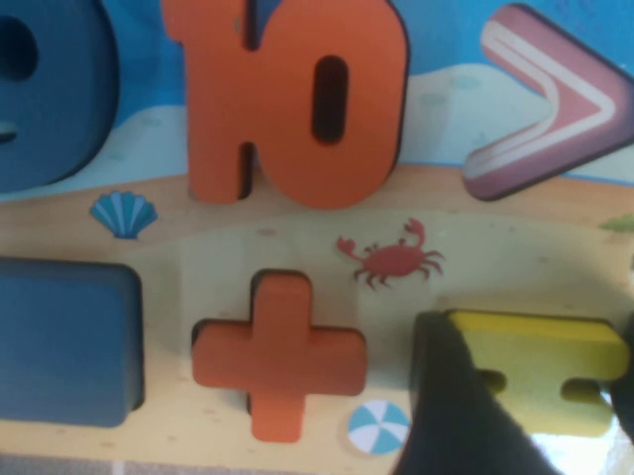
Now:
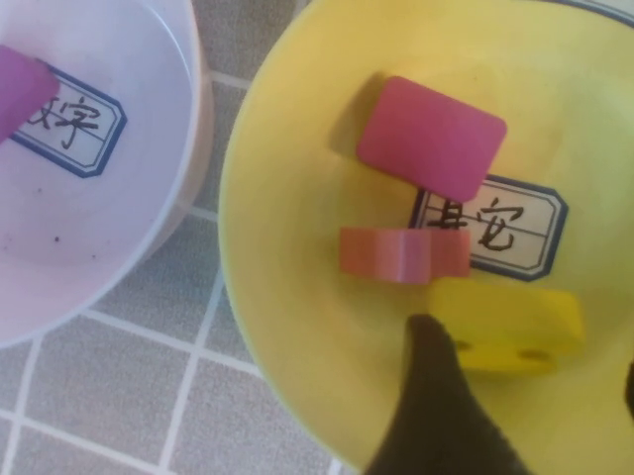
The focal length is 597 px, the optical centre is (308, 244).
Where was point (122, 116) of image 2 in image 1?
out of view
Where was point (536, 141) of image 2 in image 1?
out of view
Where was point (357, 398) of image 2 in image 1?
out of view
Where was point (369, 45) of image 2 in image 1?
out of view
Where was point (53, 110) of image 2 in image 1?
out of view
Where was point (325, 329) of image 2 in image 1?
out of view
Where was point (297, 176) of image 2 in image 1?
out of view
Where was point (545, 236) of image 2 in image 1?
out of view
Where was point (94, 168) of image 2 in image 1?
out of view
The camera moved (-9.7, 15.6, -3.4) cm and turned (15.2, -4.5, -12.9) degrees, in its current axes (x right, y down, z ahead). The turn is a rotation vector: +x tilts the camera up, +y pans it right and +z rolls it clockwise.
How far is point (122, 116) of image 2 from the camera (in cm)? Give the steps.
Same point in image 1: out of view, so can't triangulate
Depth by eye ~ 17.6 cm
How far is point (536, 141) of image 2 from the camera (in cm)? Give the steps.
Same point in image 1: out of view, so can't triangulate
Depth by eye ~ 15.9 cm
